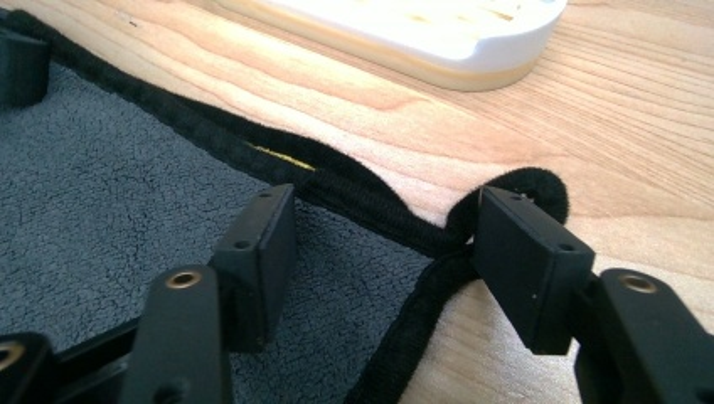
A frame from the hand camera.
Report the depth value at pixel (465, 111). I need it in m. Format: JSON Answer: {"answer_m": 0.138}
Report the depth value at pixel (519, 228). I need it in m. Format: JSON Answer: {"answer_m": 0.074}
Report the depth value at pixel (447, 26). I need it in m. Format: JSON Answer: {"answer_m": 0.143}
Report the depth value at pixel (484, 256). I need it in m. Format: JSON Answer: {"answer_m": 0.088}
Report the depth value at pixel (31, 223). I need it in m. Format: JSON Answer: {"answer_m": 0.101}
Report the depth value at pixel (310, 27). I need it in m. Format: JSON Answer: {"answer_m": 0.155}
